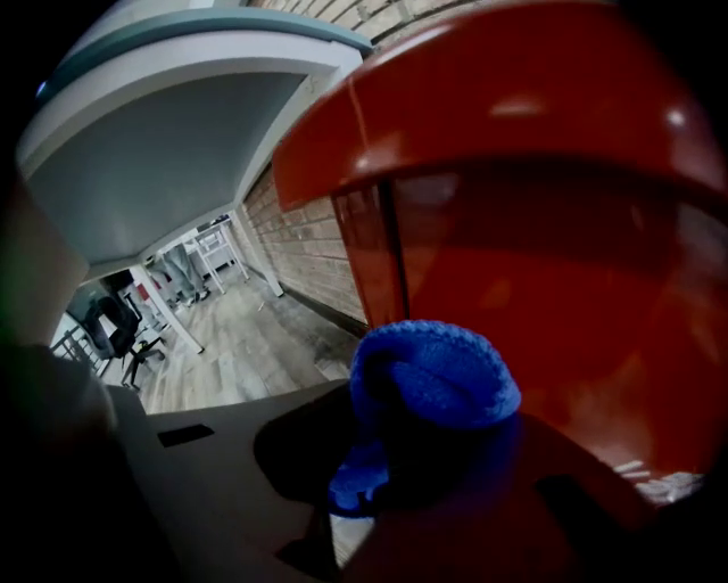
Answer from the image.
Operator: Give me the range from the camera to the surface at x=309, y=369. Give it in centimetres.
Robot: 62.0 cm
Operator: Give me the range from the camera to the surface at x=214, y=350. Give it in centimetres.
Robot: 88.3 cm
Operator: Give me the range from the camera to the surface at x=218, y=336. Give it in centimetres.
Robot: 100.6 cm
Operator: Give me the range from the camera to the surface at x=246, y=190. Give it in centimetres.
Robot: 61.8 cm
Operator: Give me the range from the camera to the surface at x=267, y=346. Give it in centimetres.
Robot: 79.1 cm
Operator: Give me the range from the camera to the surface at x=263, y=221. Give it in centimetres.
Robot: 80.5 cm
